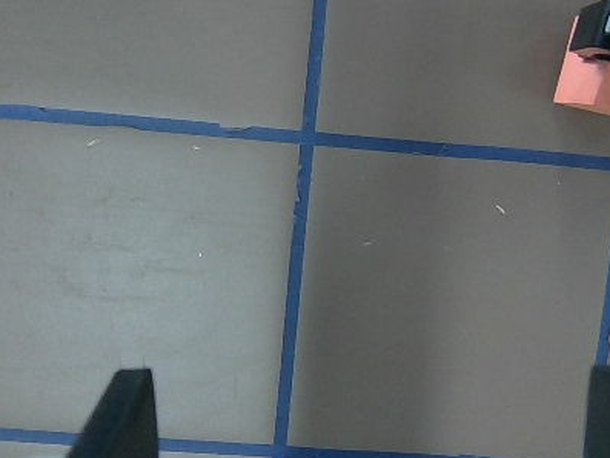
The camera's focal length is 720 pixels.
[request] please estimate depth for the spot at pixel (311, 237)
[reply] 527 millimetres
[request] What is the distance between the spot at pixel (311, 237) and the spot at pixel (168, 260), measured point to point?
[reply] 105 millimetres
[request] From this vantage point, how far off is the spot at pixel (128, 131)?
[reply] 512 millimetres
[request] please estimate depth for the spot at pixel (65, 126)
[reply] 510 millimetres
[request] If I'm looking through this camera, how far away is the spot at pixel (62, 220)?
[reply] 519 millimetres
